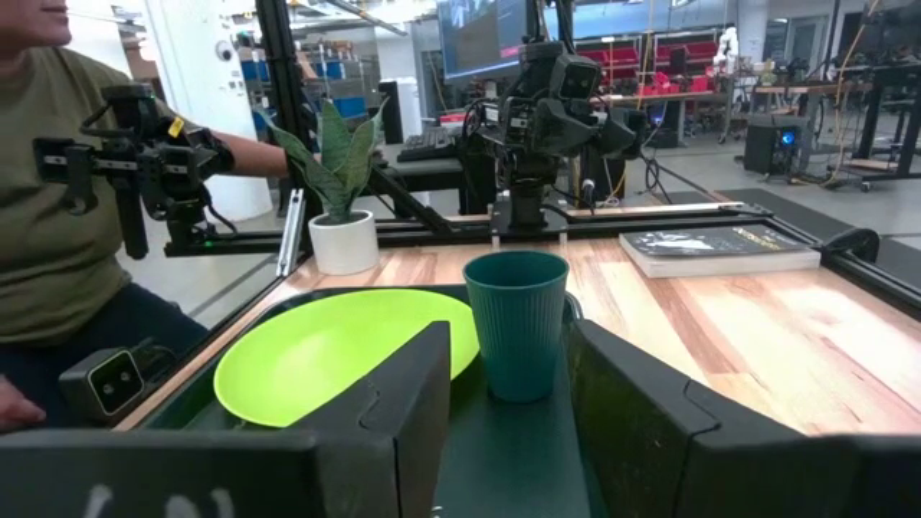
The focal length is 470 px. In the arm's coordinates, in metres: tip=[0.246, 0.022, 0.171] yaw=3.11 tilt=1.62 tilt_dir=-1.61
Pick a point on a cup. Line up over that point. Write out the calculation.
Cup: pixel (514, 324)
Spot straight below the gripper: below the picture
Offset right in the picture ≈ 0.016 m
Offset up in the picture ≈ 0.211 m
Picture right, in the arm's axes = (cos(yaw), sin(yaw)) = (cos(3.11), sin(3.11)) = (-1.000, 0.032)
Picture up, in the arm's axes = (-sin(yaw), cos(yaw)) = (-0.032, -1.000)
Move = offset right × picture right + offset up × picture up = 0.016 × (-1.000, 0.032) + 0.211 × (-0.032, -1.000) = (-0.023, -0.210) m
Goal = tip + move = (0.246, 0.022) + (-0.023, -0.210) = (0.223, -0.188) m
Length of the move = √((-0.023)² + (-0.210)²) = 0.211 m
Already lined up (within 0.02 m)? 0.211 ≥ 0.02, so no
